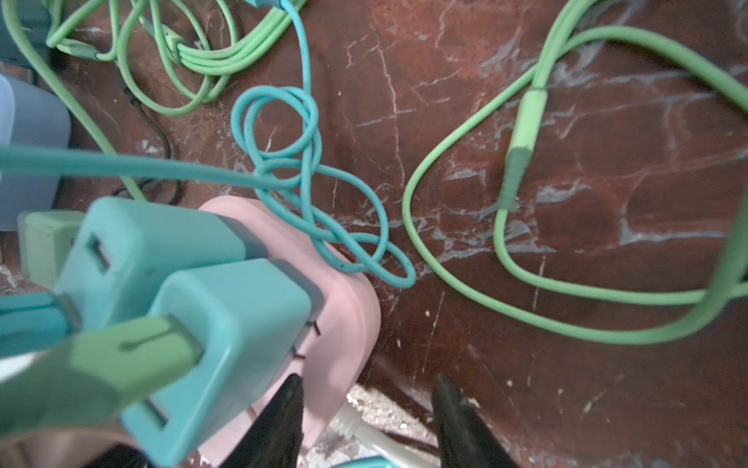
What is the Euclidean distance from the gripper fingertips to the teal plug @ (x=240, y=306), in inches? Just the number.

2.1

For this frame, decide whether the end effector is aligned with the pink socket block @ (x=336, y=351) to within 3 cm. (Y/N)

Y

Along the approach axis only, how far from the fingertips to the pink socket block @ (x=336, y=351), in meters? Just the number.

0.008

